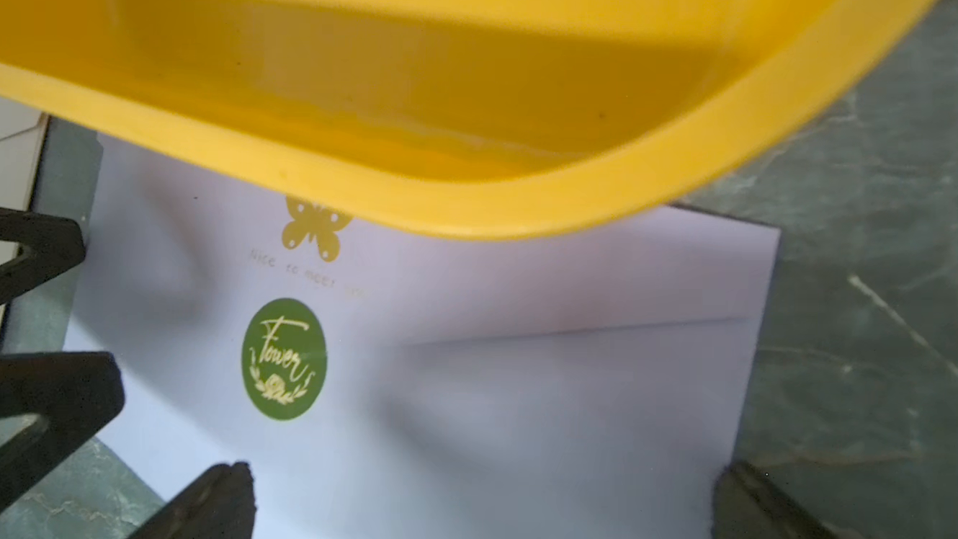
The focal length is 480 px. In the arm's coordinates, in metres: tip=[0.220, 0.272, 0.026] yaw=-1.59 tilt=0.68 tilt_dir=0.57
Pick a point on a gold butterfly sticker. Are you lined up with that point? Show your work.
Gold butterfly sticker: pixel (315, 224)
Where the gripper would land if lowered vertically: (520, 450)
Gap right in the picture ≈ -0.063 m
Gap up in the picture ≈ 0.051 m
Picture right, in the arm's axes = (cos(yaw), sin(yaw)) = (cos(-1.59), sin(-1.59)) = (-0.019, -1.000)
Picture up, in the arm's axes = (-sin(yaw), cos(yaw)) = (1.000, -0.019)
Move = gap right × picture right + gap up × picture up = -0.063 × (-0.019, -1.000) + 0.051 × (1.000, -0.019) = (0.052, 0.062) m
Goal = tip + move = (0.220, 0.272) + (0.052, 0.062) = (0.272, 0.334) m
Length of the move = √(0.052² + 0.062²) = 0.081 m
Lined up (within 0.02 m)? 0.081 ≥ 0.02, so no
